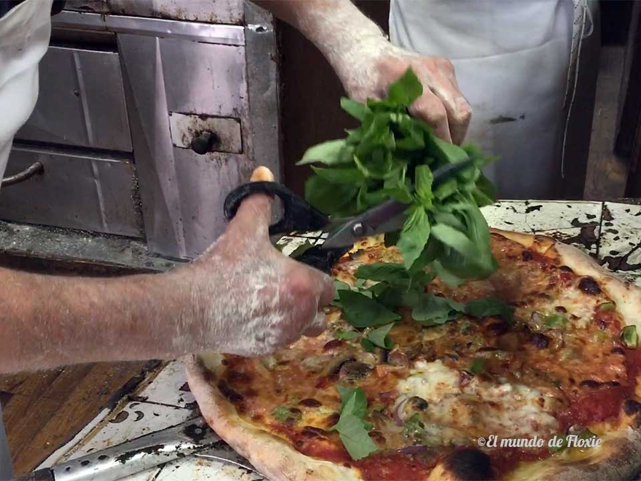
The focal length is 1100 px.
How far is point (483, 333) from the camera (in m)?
0.935
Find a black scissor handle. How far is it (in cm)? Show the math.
Pixel: (290, 208)
Edges: (229, 193), (326, 222)
Apparent size = sqrt((326 - 229)^2 + (222 - 193)^2) = 101 px
Real size: about 8.1 cm
Distance from the camera = focal length * real size / apparent size = 1100 * 8.1 / 101 = 88.2 cm
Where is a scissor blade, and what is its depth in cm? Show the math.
Pixel: (384, 214)
Edges: (322, 248), (471, 162)
Apparent size = sqrt((471 - 322)^2 + (248 - 162)^2) = 172 px
Real size: about 13.6 cm
Distance from the camera = focal length * real size / apparent size = 1100 * 13.6 / 172 = 87.0 cm
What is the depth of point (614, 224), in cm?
112.8
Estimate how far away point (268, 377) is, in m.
0.908
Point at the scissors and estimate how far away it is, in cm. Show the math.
Pixel: (320, 220)
Edges: (228, 218), (470, 164)
Apparent size = sqrt((470 - 228)^2 + (218 - 164)^2) = 248 px
Real size: about 19.7 cm
Distance from the camera = focal length * real size / apparent size = 1100 * 19.7 / 248 = 87.4 cm
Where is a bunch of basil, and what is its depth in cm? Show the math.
Pixel: (406, 181)
Edges: (340, 105), (495, 267)
Apparent size = sqrt((495 - 340)^2 + (267 - 105)^2) = 224 px
Real size: about 17.6 cm
Distance from the camera = focal length * real size / apparent size = 1100 * 17.6 / 224 = 86.4 cm
